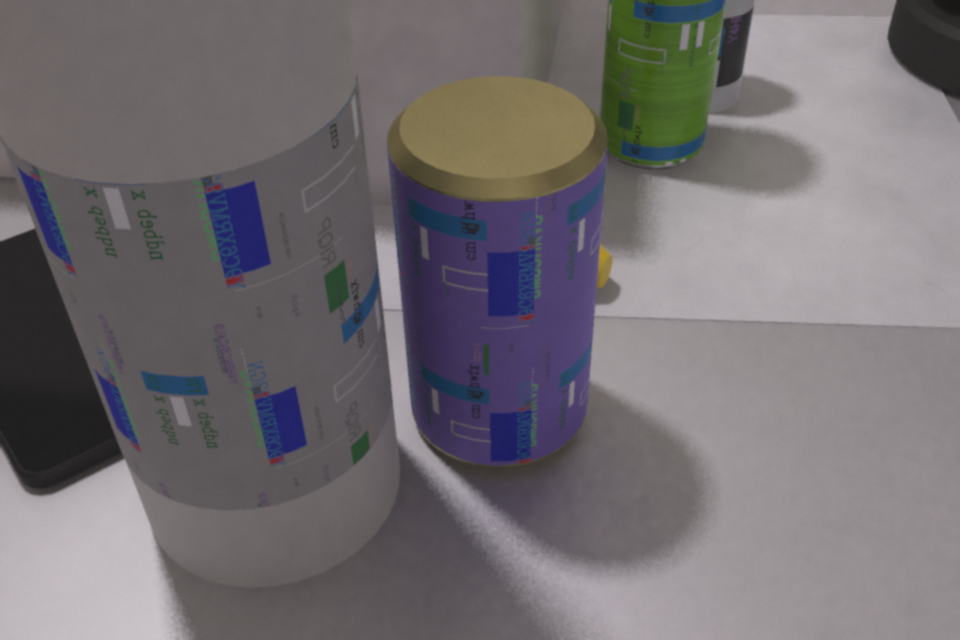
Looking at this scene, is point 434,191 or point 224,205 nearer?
point 224,205

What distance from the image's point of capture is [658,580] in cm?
32.3

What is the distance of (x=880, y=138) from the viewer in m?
0.52

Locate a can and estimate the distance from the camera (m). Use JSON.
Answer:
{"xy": [498, 263], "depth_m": 0.293}

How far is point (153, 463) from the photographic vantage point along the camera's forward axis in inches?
11.47

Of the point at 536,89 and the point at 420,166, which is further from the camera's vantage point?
the point at 536,89

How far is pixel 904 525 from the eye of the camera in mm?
337

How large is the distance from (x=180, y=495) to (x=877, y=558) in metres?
0.22

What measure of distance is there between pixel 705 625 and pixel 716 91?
309 mm

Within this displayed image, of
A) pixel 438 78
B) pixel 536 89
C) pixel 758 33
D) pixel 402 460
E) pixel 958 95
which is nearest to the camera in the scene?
pixel 536 89

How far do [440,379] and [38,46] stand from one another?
170 mm

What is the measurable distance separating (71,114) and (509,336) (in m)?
0.15

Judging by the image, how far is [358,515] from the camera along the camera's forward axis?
324 millimetres

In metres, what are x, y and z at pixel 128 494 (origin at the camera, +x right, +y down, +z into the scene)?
(-0.123, 0.061, 0.353)

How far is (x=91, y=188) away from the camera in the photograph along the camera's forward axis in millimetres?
223

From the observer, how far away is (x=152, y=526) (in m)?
0.33

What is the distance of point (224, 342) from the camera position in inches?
9.99

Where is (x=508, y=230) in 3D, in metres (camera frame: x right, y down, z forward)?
(0.008, -0.025, 0.285)
